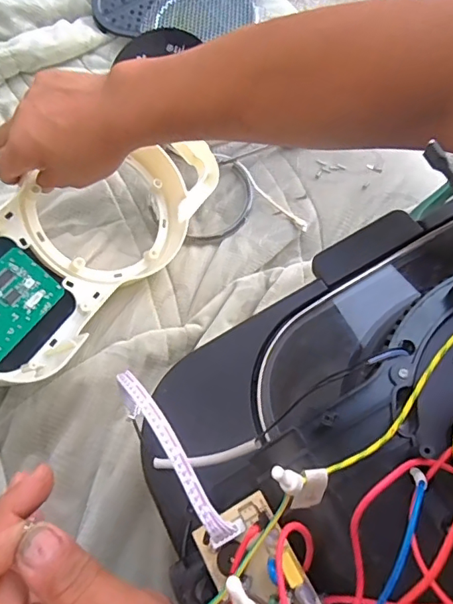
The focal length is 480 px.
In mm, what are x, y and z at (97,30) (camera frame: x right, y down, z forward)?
(-172, -362, 614)

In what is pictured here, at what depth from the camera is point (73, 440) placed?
40.7cm

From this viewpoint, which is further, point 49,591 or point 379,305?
point 379,305

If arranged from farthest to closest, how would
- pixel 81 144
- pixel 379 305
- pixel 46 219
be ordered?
pixel 46 219, pixel 81 144, pixel 379 305

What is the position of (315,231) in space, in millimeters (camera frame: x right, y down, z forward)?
(101, -81, 544)

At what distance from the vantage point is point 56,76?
381 millimetres

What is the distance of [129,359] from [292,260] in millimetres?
214

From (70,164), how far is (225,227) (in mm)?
229

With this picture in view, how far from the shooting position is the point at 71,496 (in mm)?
404

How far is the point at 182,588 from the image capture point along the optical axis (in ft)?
0.797

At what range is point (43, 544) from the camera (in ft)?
0.776

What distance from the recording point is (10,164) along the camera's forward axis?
0.396 metres

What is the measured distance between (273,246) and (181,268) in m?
0.105

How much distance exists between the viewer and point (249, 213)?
0.560 m

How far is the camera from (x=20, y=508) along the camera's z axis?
9.97 inches

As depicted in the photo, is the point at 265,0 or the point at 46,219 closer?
the point at 46,219

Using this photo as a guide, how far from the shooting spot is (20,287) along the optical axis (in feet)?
1.426

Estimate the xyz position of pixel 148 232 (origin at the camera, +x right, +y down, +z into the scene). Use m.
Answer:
(-0.092, -0.083, 0.560)

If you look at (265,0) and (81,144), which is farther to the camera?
(265,0)

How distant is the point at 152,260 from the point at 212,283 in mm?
69

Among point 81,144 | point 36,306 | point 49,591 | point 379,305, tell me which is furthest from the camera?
point 36,306

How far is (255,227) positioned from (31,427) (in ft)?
1.008

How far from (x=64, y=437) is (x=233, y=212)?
12.34 inches
